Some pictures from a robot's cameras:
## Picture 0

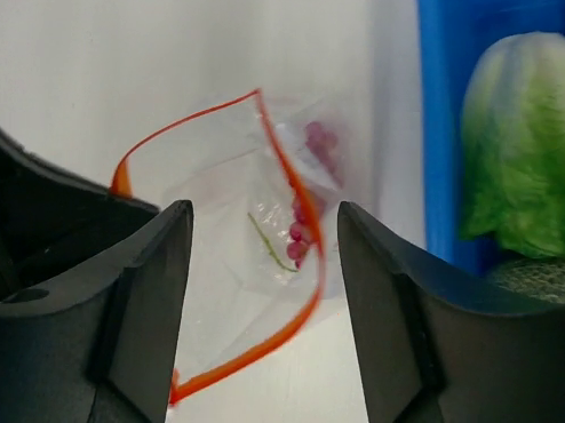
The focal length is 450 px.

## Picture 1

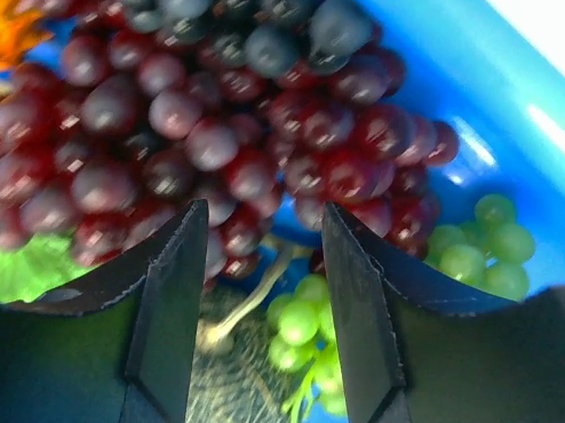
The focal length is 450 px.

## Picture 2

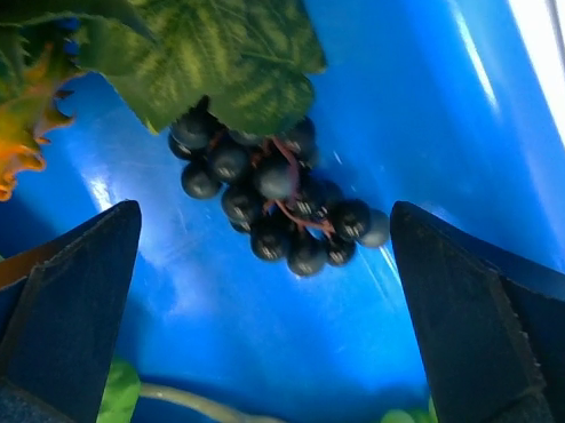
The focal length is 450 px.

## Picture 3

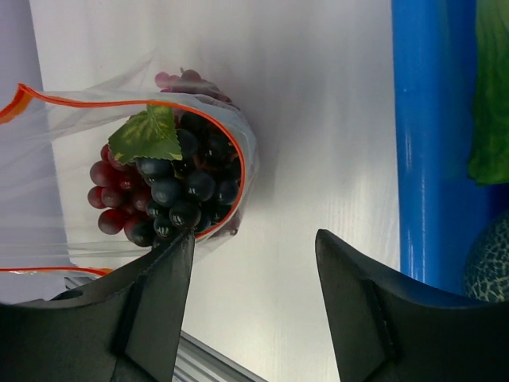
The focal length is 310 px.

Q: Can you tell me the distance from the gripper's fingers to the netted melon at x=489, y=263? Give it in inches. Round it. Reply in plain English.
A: That's about 5 in.
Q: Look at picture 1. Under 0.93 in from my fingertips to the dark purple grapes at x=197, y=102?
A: nope
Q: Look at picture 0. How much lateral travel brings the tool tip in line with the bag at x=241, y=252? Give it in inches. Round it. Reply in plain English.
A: I'd say 1 in to the left.
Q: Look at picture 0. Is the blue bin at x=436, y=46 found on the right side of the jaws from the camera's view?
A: yep
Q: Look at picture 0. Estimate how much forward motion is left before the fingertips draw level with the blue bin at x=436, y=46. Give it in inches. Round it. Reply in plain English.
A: About 7 in.
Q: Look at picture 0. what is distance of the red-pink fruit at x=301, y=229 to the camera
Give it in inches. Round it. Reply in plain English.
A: The red-pink fruit at x=301, y=229 sits about 18 in away.
